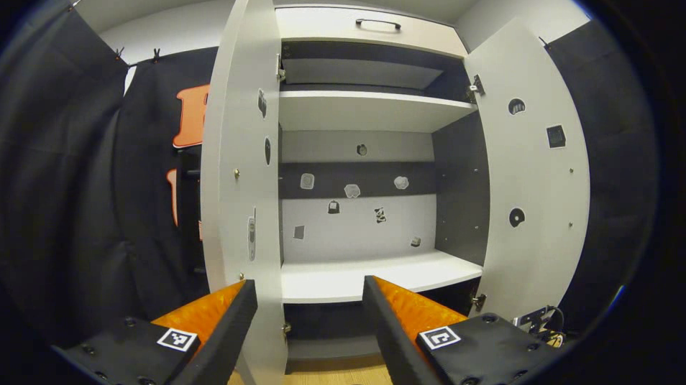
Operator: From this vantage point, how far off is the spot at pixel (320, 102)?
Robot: 460 mm.
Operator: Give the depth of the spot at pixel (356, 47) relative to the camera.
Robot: 474 mm.
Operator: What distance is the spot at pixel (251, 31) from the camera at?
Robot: 175 mm.
